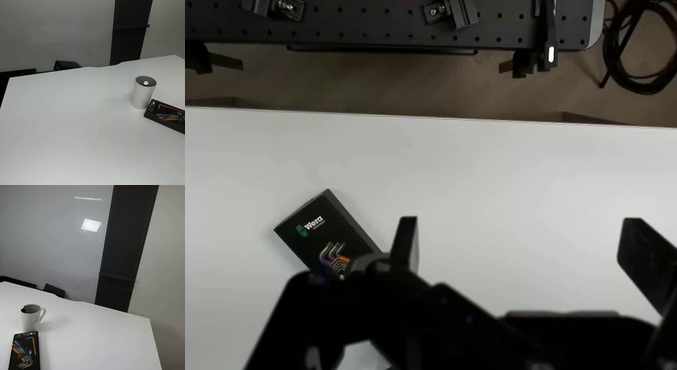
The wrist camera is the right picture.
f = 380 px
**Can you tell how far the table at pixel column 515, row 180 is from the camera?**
61.3 cm.

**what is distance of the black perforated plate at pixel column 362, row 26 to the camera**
52.0 cm.

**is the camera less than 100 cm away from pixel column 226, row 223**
Yes.

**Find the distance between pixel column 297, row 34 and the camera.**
52.1 cm.

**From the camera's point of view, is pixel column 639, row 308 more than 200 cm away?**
No.

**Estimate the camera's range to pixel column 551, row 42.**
51.1 cm.

